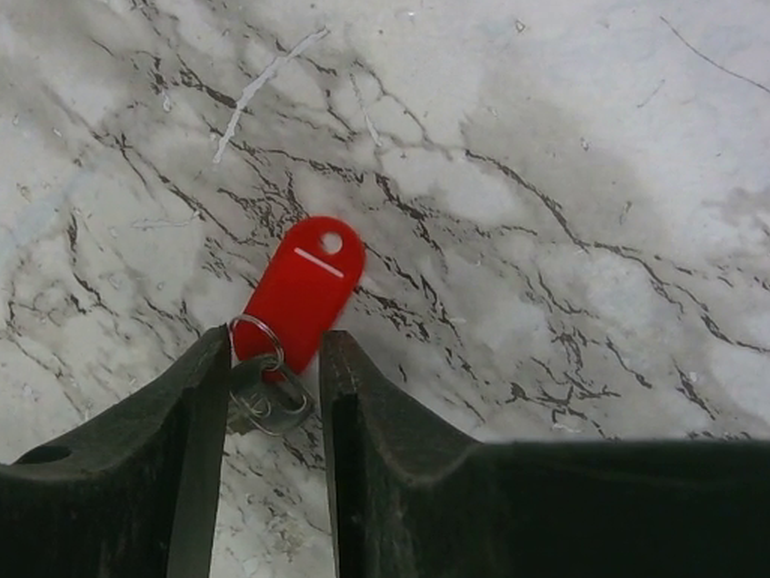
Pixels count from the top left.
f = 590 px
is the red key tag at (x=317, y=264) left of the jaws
no
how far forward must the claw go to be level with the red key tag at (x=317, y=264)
1.6 centimeters along the approach axis.
